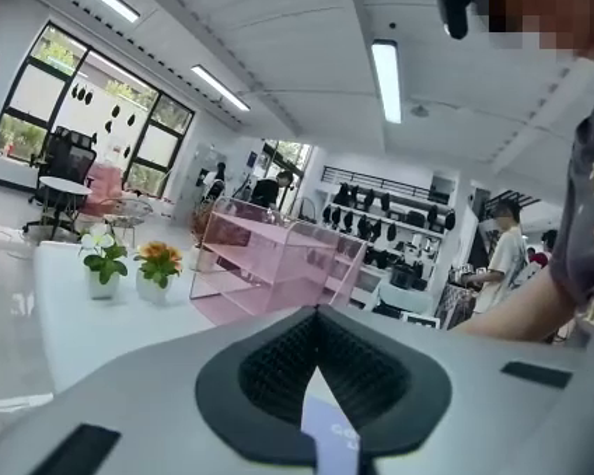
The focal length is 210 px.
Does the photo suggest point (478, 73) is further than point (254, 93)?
No

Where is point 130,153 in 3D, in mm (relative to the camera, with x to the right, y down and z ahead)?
(-3406, -1578, 3513)

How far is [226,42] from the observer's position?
2.012 m

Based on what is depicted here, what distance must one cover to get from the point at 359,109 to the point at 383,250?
2.165 meters

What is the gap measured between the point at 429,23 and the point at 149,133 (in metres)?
4.983

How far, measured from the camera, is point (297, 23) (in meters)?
1.461

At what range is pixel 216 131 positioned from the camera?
465.2cm

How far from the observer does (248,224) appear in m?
0.463

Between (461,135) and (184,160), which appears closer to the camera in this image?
(461,135)

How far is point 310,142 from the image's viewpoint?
4.189 meters

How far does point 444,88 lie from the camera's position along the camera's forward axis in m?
1.613

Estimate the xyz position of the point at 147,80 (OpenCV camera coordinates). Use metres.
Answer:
(-3.056, -2.963, 3.053)

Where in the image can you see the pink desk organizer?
(268, 268)

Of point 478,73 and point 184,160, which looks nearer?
point 478,73

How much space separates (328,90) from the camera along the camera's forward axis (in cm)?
250.3

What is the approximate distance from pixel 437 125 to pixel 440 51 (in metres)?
1.329

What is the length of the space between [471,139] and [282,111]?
329.6cm

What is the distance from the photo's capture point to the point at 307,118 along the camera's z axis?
363.1 cm
